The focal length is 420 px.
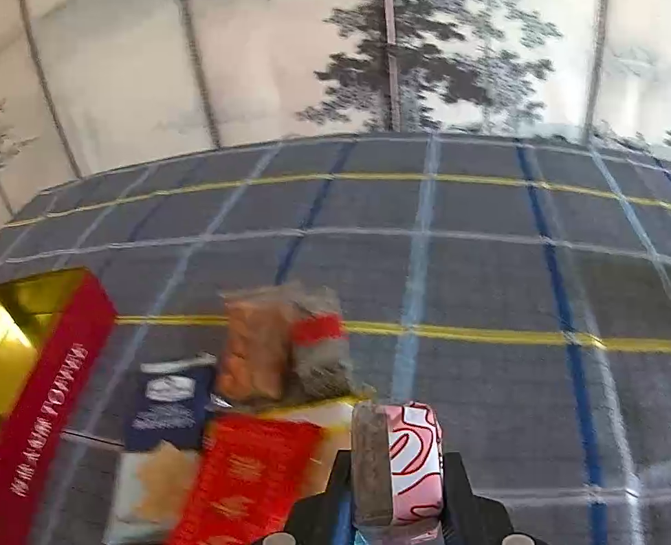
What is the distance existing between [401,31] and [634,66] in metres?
0.571

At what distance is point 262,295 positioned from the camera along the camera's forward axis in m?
0.286

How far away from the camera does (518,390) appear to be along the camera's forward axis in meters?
0.216

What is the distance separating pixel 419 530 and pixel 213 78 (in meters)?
1.124

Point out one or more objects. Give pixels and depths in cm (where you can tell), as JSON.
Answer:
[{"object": "dark blue packet", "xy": [168, 405], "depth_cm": 22.7}, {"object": "painted tree screen", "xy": [405, 14], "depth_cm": 79.6}, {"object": "red packet", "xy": [240, 481], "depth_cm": 17.3}, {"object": "small pink-and-white wrapped snack", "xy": [401, 460], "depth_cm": 9.4}, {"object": "orange-and-grey clear bag", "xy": [284, 343]}]

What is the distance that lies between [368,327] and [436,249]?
0.096 metres

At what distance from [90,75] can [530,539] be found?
1.336 metres

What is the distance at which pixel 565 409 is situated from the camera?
0.655ft

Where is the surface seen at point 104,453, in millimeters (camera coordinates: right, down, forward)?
(-154, 106, 225)

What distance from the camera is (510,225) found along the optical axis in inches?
13.55

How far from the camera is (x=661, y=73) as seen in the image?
73.5 cm

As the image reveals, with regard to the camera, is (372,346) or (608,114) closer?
(372,346)

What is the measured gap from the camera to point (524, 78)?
85.8 centimetres

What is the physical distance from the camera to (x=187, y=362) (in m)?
0.255

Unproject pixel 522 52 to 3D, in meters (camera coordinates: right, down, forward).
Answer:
(0.399, -0.531, 0.817)

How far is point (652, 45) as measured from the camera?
702 millimetres

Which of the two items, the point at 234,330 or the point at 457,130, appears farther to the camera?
the point at 457,130

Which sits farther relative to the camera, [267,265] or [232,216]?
[232,216]
